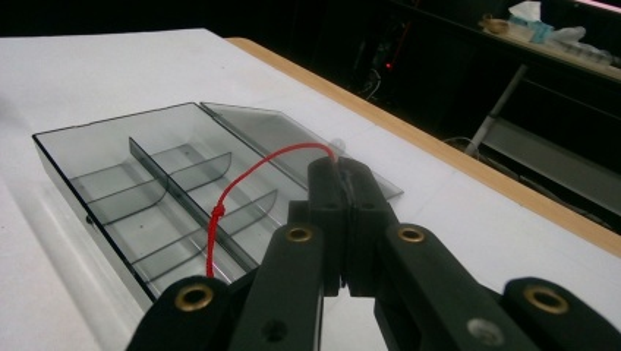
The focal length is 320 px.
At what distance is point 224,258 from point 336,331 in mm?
87

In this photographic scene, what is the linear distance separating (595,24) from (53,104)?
1.680 metres

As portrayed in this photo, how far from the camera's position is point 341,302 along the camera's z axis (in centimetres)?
21.4

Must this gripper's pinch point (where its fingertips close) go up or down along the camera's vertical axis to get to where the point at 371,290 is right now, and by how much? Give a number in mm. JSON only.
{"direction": "down", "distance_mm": 23}

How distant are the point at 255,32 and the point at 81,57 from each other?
0.978 metres

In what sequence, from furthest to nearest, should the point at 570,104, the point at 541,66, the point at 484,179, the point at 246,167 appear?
the point at 570,104 > the point at 541,66 > the point at 484,179 > the point at 246,167

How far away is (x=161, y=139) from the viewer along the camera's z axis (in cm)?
28.8

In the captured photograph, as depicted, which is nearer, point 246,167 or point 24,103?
point 246,167

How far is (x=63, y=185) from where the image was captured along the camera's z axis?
19.6cm

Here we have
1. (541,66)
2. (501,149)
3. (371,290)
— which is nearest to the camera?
(371,290)

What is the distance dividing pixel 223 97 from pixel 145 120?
6.13 inches

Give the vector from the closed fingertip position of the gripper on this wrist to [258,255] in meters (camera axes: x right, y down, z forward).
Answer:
(-0.046, 0.051, 0.117)

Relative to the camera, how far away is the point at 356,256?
8.0cm

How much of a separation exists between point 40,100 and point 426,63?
1731 millimetres

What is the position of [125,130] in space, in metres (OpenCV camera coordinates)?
(-0.149, -0.036, 0.256)

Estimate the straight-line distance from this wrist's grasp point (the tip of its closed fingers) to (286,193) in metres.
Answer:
0.138

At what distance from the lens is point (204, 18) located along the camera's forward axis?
106.6 cm

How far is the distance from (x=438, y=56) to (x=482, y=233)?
1.554m

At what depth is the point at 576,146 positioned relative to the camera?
1.333m

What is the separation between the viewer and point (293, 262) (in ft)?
0.207

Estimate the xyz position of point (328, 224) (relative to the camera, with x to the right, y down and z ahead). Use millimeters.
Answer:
(5, 12, 79)

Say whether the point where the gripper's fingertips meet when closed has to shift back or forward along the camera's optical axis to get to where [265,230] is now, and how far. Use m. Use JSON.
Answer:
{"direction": "forward", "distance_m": 0.136}

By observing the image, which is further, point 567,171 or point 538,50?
point 567,171

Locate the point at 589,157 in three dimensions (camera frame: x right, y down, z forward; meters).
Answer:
(1.166, -0.076, 1.317)

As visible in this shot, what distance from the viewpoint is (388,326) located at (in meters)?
0.070

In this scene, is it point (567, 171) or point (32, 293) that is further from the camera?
point (567, 171)

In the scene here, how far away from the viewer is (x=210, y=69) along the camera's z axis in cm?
46.5
